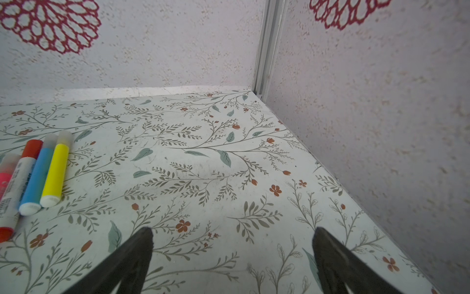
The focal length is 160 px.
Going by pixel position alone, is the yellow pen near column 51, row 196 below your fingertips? no
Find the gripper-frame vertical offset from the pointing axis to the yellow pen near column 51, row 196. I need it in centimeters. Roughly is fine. 5 centimetres down
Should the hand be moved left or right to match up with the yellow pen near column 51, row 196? left
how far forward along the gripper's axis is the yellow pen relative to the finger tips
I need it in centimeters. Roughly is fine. 8 centimetres
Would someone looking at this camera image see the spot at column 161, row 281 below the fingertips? yes
